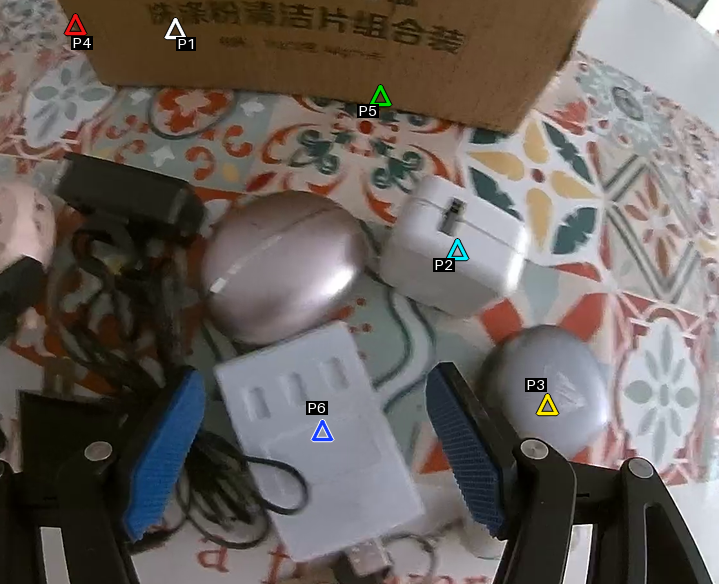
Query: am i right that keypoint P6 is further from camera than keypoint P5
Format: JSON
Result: {"value": false}
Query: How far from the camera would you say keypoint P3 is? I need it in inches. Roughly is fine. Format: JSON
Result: {"value_in": 5}
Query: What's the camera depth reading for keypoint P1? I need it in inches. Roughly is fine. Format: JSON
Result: {"value_in": 5}
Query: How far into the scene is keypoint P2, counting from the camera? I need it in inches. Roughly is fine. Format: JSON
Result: {"value_in": 5}
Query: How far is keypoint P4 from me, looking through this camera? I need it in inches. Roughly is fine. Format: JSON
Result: {"value_in": 5}
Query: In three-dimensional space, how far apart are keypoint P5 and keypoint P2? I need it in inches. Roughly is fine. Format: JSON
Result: {"value_in": 4}
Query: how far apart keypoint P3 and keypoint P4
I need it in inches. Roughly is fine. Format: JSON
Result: {"value_in": 10}
